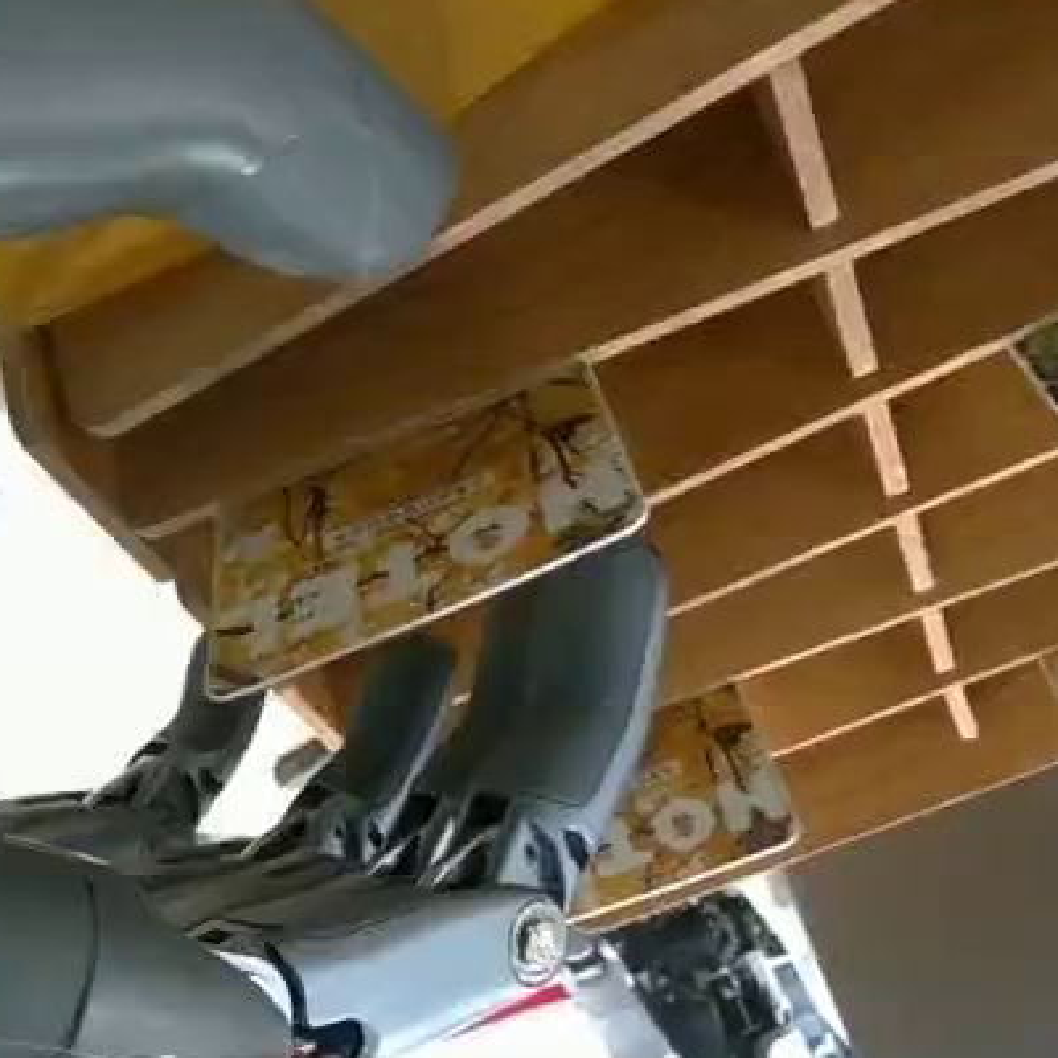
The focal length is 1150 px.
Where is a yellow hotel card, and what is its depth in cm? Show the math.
Location: (424, 522)
Opposite edges: (205, 617), (621, 440)
Apparent span = √((621 - 205)² + (617 - 440)²) = 452 px
Real span ≈ 5.7 cm
Depth = focal length · real span / apparent span = 1150 · 5.7 / 452 = 14.5 cm
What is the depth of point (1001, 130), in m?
0.139
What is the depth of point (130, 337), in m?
0.152
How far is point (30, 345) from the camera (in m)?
0.155
